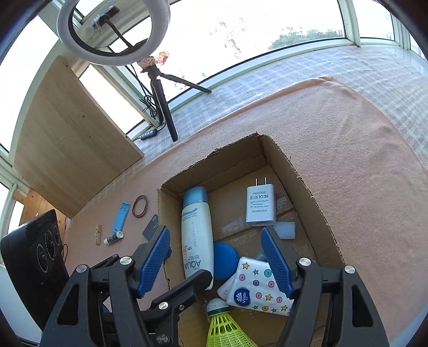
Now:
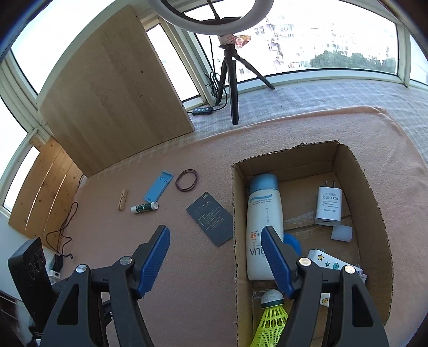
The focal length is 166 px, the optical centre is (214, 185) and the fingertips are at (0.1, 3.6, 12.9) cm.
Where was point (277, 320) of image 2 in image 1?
[226, 327]
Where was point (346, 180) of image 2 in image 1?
[280, 171]
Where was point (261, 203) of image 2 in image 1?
[188, 219]
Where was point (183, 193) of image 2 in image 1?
[138, 219]
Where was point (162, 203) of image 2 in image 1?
[125, 231]
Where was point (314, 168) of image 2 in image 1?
[245, 166]
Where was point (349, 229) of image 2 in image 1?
[291, 225]
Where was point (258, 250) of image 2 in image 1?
[189, 264]
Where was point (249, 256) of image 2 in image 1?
[185, 270]
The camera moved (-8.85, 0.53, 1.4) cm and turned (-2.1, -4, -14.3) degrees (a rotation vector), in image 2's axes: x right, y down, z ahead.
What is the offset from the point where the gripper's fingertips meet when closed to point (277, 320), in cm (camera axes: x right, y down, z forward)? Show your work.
In image 1: (226, 327)
Lens distortion: too large to triangulate
Estimated depth ≈ 12.1 cm
Right of the camera ≈ 6.6 cm
Down from the camera ≈ 14.4 cm
From the fingertips = (right, down, depth) - fingertips = (6.6, 14.4, 12.1) - (0.1, 3.6, 12.9) = (6.5, 10.8, -0.8) cm
If I closed now, would that point be between the fingertips? no
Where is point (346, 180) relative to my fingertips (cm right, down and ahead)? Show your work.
In image 1: (280, 171)
Lens distortion: too large to triangulate
Estimated depth ≈ 18.2 cm
Right of the camera ≈ 19.0 cm
Down from the camera ≈ -0.8 cm
From the fingertips = (right, down, depth) - fingertips = (19.0, -0.8, 18.2) - (0.1, 3.6, 12.9) = (18.9, -4.4, 5.3) cm
If I closed now, would that point be between the fingertips? no
